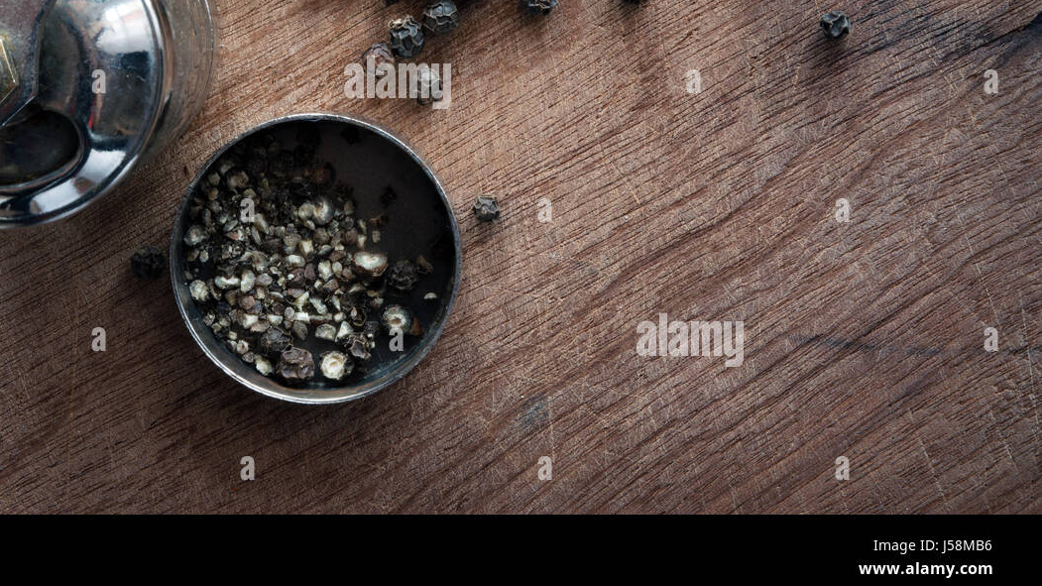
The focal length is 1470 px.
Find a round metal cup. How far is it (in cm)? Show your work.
Pixel: (399, 242)
Edge pixels: (268, 394), (409, 147)
Apparent size = √((409 − 268)² + (394 − 147)²) = 284 px
True size ≈ 4.6 cm
Depth = focal length × true size ÷ apparent size = 1470 × 4.6 ÷ 284 = 23.8 cm
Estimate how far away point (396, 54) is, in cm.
24.1
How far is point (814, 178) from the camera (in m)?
0.246
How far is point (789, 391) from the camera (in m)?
0.247
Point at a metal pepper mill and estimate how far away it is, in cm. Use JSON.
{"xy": [48, 31], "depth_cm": 20.5}
